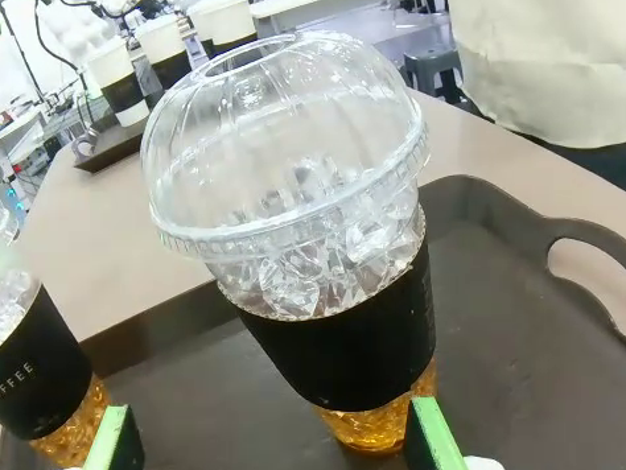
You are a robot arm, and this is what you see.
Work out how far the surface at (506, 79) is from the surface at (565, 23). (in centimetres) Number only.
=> 12.2
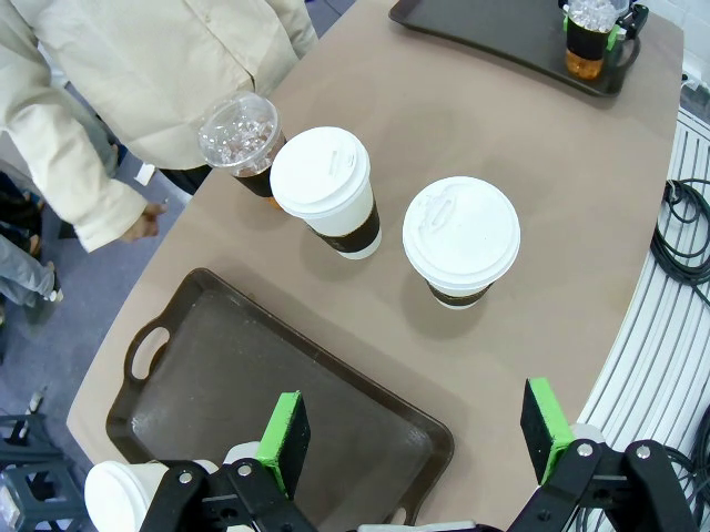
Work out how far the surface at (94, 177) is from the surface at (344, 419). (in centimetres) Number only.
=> 48.2
